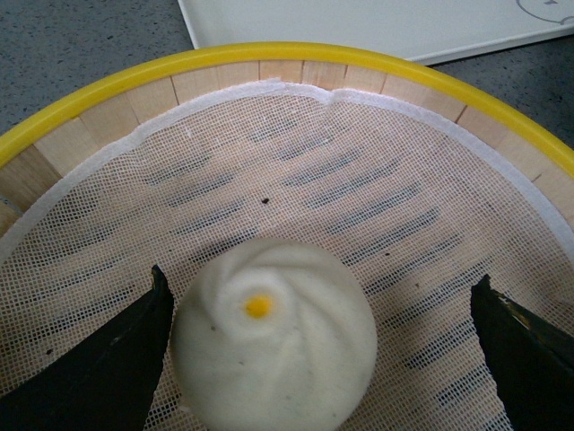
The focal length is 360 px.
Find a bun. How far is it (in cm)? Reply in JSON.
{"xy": [273, 346], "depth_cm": 8.3}
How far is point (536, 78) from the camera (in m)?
0.23
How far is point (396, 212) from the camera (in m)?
0.14
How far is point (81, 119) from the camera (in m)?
0.12
